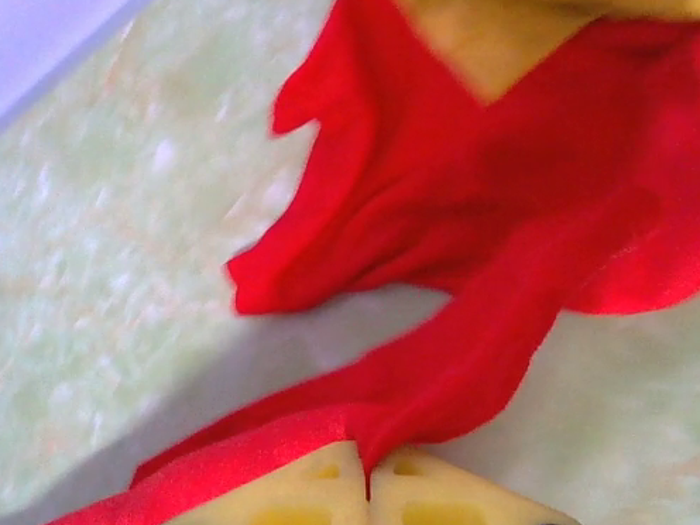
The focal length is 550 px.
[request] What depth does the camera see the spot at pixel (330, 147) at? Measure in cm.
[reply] 26 centimeters.
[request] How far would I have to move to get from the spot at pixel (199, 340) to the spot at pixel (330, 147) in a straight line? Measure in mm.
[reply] 129 millimeters.
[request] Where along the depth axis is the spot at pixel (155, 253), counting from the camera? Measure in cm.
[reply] 33 centimeters.
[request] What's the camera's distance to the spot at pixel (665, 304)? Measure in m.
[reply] 0.17 meters.
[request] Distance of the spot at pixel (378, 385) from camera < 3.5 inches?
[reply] No.
